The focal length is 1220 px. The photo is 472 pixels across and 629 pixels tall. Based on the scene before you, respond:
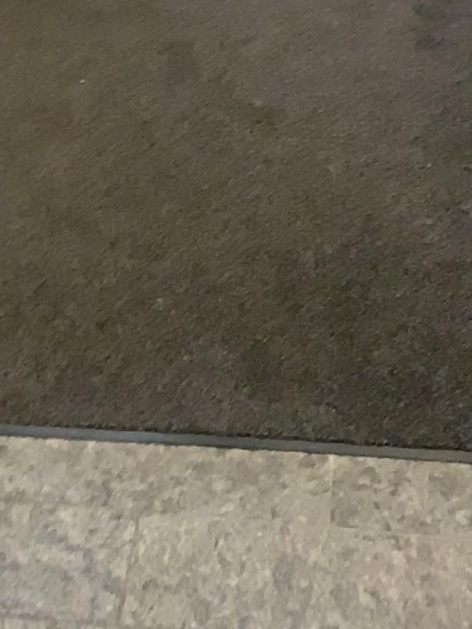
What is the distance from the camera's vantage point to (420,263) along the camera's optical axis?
7.76ft

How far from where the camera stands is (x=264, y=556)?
190 centimetres

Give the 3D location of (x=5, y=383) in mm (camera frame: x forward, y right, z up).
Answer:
(2163, -406, -122)

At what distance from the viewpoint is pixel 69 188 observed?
8.44ft

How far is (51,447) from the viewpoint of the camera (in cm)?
206

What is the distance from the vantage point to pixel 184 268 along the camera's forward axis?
93.6 inches

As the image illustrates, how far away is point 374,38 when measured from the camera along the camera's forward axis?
297 cm

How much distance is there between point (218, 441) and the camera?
6.77 ft

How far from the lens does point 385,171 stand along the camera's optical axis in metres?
2.58

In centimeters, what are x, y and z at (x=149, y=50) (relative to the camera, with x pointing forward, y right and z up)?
(297, -21, 65)

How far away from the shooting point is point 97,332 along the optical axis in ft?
7.40

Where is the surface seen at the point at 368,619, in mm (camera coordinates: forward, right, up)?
(1813, 187, -431)
